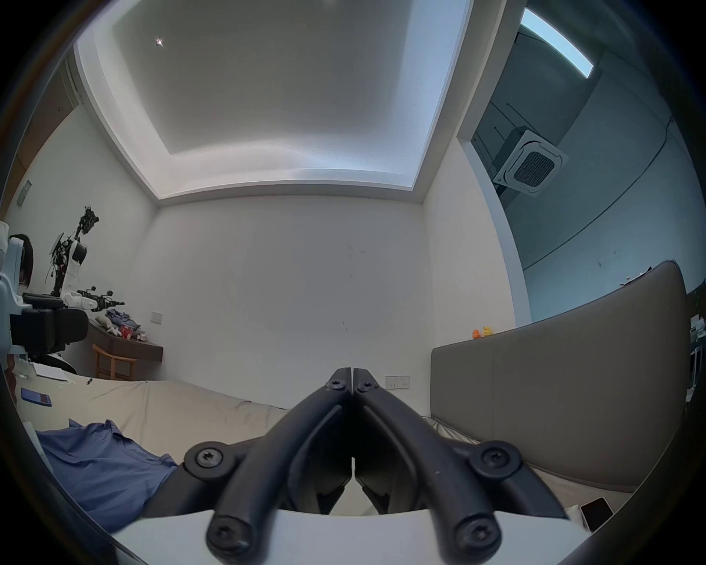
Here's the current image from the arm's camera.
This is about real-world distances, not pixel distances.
Prompt: Tell me how far it is between pixel (277, 359) and pixel (242, 166). Tell me briefly.
Response: They're about 1.96 metres apart.

Prompt: Tell me how far it is between pixel (404, 391) and pixel (437, 172). Tell me briefly.
Response: They're about 1.70 metres apart.

Prompt: Tell me how far it is between pixel (175, 239) and pixel (313, 408). Tell me briefly.
Response: They're about 2.54 metres apart.

Prompt: please estimate depth for pixel (404, 391)
Tell me briefly.
Response: It's about 1.30 metres away.

Prompt: Determine the additional camera distance of pixel (175, 239) over pixel (277, 359). Tell me briefly.
Response: by 0.33 metres

Prompt: In this picture, how far from the camera is pixel (437, 172)? Tell me briefly.
Response: It's roughly 1.47 metres from the lens.

Prompt: distance from camera to pixel (313, 408)? Tell me briefly.
Response: Looks like 0.07 metres.

